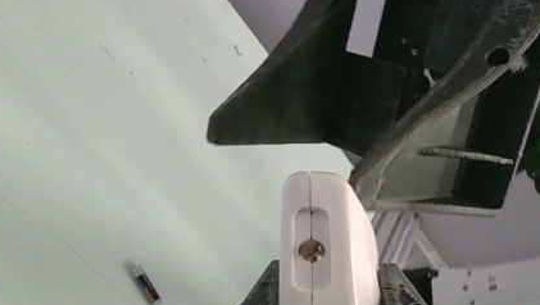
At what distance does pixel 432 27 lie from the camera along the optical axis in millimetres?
250

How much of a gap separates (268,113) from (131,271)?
0.326 meters

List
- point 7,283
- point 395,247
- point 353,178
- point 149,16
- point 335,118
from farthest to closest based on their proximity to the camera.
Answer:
point 395,247 > point 149,16 > point 7,283 > point 335,118 > point 353,178

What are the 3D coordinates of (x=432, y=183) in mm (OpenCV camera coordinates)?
(66, 13, 217)

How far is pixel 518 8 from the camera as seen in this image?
0.678 ft

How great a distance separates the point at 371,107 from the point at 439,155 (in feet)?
0.230

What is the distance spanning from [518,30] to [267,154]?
541 mm

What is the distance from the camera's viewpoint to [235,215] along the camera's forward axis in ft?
2.136

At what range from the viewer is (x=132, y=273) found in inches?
20.95

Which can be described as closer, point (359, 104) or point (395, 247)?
point (359, 104)

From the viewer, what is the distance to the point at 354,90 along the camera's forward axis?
28.4cm

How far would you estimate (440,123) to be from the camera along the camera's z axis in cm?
20.7

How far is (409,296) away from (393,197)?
3.77 inches

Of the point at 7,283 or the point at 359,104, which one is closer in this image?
the point at 359,104

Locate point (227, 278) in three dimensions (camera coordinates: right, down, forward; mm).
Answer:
(-44, 138, 603)

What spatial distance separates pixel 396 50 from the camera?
0.923 ft

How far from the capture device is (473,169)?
22.4cm

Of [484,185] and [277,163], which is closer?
[484,185]

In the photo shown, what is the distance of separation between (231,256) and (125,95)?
8.17 inches

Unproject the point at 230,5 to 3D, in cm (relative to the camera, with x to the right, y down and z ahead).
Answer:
(-5.2, -20.6, 81.7)

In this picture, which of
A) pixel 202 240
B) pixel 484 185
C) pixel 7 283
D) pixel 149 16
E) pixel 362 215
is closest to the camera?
pixel 362 215

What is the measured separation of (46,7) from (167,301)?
12.67 inches

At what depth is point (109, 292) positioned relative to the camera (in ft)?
1.669
